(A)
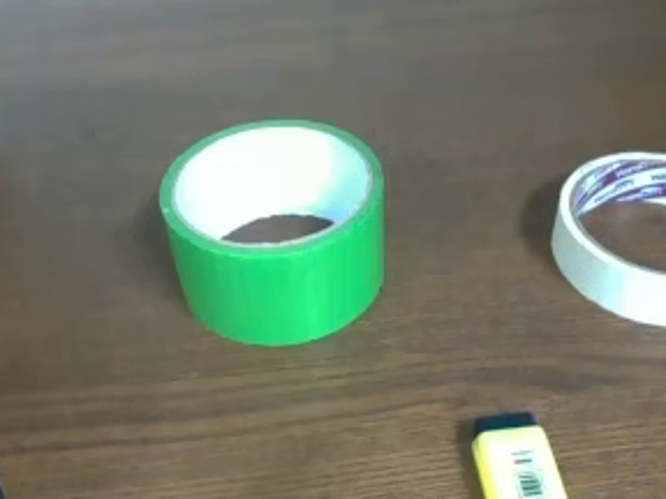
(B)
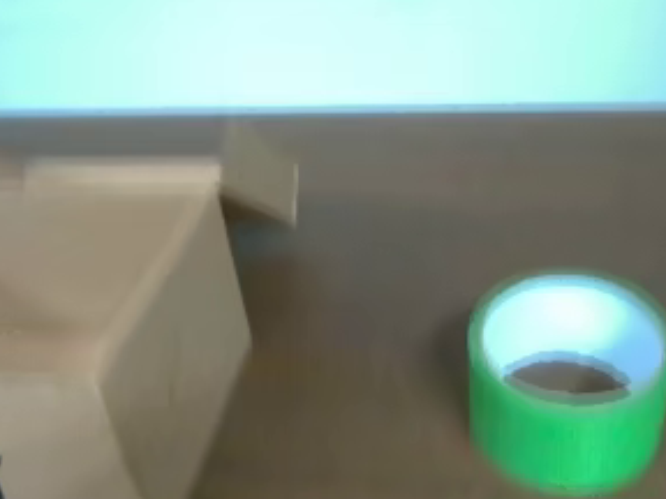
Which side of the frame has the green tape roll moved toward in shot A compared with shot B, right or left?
left
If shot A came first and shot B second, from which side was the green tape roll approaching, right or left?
left
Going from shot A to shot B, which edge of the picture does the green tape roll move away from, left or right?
left
